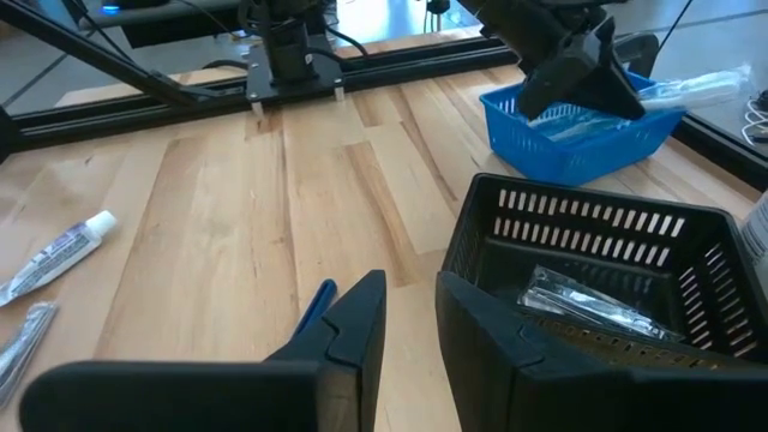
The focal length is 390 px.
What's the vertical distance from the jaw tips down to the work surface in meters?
0.138 metres
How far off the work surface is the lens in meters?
0.226 metres
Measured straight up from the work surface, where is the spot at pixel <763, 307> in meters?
0.055 metres
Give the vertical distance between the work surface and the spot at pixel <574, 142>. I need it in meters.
0.047 metres
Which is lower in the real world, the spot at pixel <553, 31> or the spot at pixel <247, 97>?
the spot at pixel <247, 97>
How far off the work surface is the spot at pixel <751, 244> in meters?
0.050 metres
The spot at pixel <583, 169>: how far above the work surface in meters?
0.018 metres
